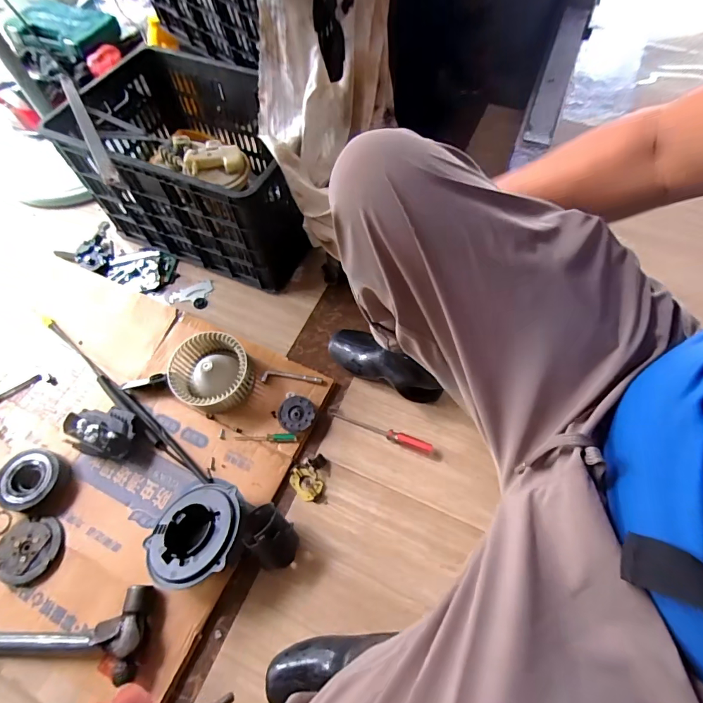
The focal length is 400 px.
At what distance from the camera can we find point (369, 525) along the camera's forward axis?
682 mm

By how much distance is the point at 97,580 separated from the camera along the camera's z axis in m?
0.644

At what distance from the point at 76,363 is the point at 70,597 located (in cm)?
43.5

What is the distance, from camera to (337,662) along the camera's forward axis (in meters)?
0.544

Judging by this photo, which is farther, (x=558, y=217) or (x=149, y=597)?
(x=149, y=597)

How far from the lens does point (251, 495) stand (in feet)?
2.268

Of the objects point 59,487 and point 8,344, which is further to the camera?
point 8,344

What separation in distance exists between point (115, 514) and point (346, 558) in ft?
1.352

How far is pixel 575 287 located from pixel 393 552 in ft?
1.717

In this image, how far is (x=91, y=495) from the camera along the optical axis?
715 millimetres

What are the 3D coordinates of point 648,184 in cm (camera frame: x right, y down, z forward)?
(28.6, -16.1, 38.1)

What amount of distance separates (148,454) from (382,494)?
43.8cm

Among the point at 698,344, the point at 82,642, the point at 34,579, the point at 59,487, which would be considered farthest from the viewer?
the point at 59,487

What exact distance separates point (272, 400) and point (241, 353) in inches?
4.38

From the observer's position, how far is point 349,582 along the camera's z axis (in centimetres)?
64.9

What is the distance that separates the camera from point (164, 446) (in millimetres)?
741

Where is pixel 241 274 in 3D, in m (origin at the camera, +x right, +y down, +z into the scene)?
(-0.256, -0.179, 0.920)

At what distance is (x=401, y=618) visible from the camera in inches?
24.38

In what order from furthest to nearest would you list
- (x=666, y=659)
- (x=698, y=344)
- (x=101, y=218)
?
1. (x=101, y=218)
2. (x=698, y=344)
3. (x=666, y=659)

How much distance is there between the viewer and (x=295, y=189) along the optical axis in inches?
27.96

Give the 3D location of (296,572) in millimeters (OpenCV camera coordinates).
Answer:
(-90, 365, 656)

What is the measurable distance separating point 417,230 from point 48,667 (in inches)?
32.54

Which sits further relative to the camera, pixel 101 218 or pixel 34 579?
pixel 101 218
